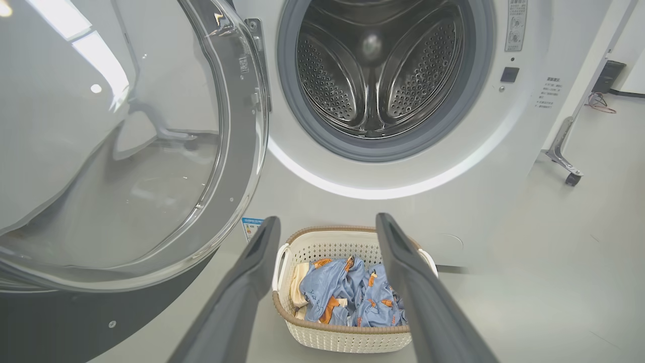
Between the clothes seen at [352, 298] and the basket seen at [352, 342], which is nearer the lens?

basket

